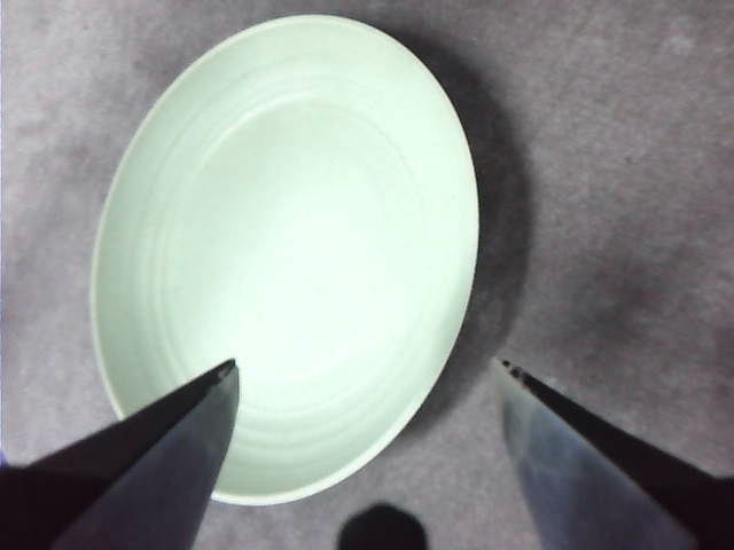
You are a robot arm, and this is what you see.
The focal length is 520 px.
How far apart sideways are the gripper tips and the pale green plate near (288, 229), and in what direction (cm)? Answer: For the fingers to line up with the pale green plate, the hand should shift 3.9 cm left.
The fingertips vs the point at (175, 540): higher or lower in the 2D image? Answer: The fingertips are higher in the 2D image.
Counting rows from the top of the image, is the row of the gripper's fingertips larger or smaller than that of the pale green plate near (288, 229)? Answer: The row number is larger for the gripper's fingertips.
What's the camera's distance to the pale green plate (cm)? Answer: By my estimate, the pale green plate is 23.4 cm from the camera.
